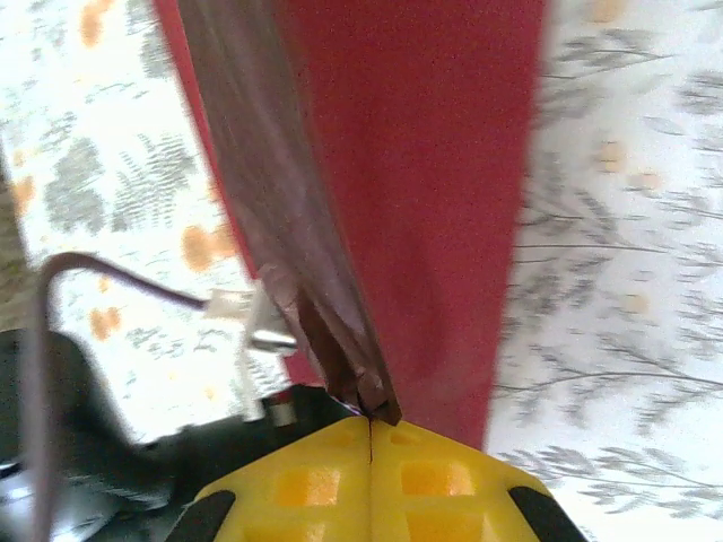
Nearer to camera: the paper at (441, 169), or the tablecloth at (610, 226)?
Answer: The tablecloth
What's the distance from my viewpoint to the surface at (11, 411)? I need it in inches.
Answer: Approx. 5.2 inches
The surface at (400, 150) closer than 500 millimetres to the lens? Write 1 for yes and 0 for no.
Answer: 1
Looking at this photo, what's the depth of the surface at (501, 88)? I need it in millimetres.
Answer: Approx. 210 millimetres
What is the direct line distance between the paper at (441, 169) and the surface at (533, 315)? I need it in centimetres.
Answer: Approx. 8.9 centimetres
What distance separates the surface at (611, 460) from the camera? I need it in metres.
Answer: Approx. 0.217 metres
